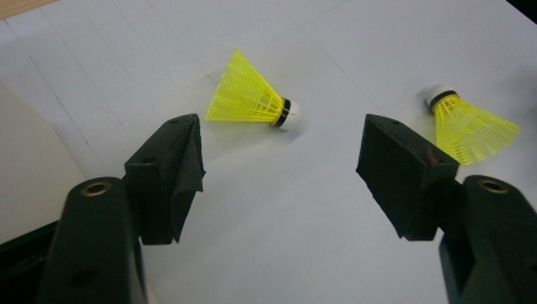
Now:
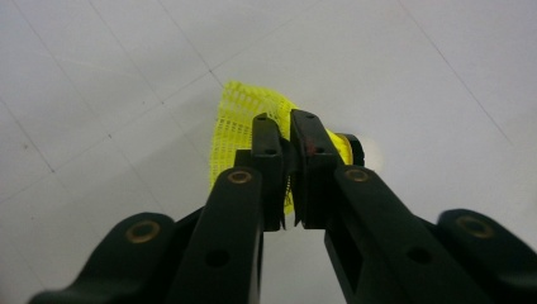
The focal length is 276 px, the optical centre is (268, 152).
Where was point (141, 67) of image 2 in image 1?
[169, 74]
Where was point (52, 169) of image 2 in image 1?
[119, 123]
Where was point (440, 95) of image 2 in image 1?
[340, 89]
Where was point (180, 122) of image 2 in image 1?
[190, 101]
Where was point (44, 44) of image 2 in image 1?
[119, 63]
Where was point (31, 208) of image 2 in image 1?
[107, 142]
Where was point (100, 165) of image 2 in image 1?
[145, 122]
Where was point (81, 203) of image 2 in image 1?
[134, 140]
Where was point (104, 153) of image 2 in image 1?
[148, 116]
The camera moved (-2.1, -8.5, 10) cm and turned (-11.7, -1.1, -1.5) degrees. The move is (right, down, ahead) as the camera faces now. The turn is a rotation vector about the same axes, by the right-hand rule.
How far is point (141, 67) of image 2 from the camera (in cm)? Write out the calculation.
Match in image 1: (169, 74)
Lens distortion: small
Corrected for the turn = (169, 74) rotated by (11.7, 1.1, 1.5) degrees = (170, 6)
Disparity in y = 6 - 67 = -61 px
Pixels from centre = 6 - 152 = -146 px
Depth = (focal length × move down - pixels from centre × move ahead) / disparity = (276 × (-8.5) - (-146) × 10) / (-61) = (-2346 - (-1460)) / (-61) = -886 / (-61) = 14.5 cm
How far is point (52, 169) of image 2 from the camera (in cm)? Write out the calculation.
Match in image 1: (119, 123)
Lens distortion: small
Corrected for the turn = (119, 123) rotated by (11.7, 1.1, 1.5) degrees = (121, 60)
Disparity in y = 60 - 169 = -109 px
Pixels from centre = 60 - 152 = -92 px
Depth = (focal length × move down - pixels from centre × move ahead) / disparity = (276 × (-8.5) - (-92) × 10) / (-109) = (-2346 - (-920)) / (-109) = -1426 / (-109) = 13.1 cm
